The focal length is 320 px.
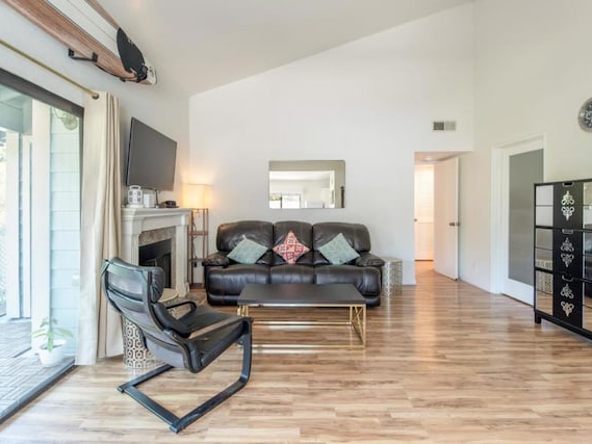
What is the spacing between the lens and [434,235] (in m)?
5.90

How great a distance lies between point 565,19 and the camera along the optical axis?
3.23m

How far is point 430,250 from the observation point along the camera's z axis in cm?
701

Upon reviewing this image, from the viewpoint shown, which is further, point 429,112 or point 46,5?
point 429,112

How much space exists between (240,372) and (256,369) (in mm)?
115

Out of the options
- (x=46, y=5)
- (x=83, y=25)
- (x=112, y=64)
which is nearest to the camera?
(x=46, y=5)

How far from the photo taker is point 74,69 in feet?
7.46

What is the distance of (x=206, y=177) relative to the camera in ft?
15.9

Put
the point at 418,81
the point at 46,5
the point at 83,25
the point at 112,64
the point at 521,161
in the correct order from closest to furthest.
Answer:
the point at 46,5, the point at 83,25, the point at 112,64, the point at 521,161, the point at 418,81

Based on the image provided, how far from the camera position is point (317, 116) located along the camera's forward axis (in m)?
4.81

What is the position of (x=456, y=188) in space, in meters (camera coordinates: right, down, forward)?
(2.56, -0.53, 5.13)

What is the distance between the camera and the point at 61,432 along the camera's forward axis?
1.65 meters

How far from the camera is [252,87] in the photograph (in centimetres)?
478

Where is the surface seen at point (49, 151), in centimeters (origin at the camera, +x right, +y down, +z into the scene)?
(-182, -52, 229)

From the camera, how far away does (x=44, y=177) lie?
2266 millimetres

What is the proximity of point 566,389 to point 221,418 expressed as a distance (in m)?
2.19

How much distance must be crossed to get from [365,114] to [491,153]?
1.80 meters

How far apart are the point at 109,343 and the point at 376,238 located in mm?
3697

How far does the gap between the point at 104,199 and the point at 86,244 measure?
36 centimetres

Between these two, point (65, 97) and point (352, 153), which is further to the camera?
point (352, 153)

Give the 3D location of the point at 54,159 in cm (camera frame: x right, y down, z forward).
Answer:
(-181, -47, 232)

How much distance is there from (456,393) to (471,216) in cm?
343

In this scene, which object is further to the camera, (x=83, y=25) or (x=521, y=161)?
(x=521, y=161)
